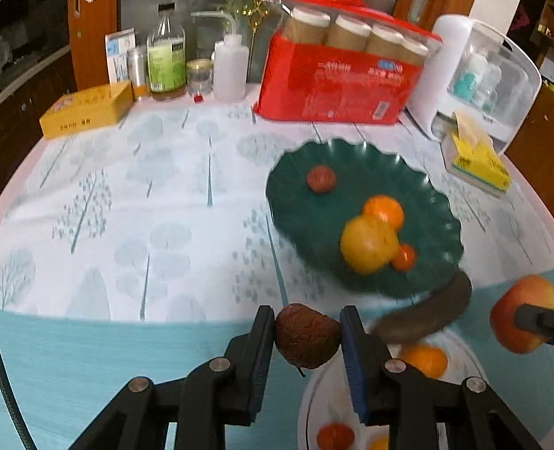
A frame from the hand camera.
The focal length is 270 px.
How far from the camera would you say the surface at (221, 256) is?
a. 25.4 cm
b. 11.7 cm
a. 25.4 cm
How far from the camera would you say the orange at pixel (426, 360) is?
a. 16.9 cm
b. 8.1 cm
a. 16.9 cm
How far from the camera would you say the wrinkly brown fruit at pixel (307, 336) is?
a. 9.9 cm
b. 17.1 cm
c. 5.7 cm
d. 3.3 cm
a. 9.9 cm
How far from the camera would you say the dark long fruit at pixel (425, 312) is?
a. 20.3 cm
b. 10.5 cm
a. 20.3 cm
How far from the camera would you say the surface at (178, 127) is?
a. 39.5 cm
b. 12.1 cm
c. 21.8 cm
a. 39.5 cm
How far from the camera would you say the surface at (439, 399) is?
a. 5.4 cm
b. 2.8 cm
a. 5.4 cm
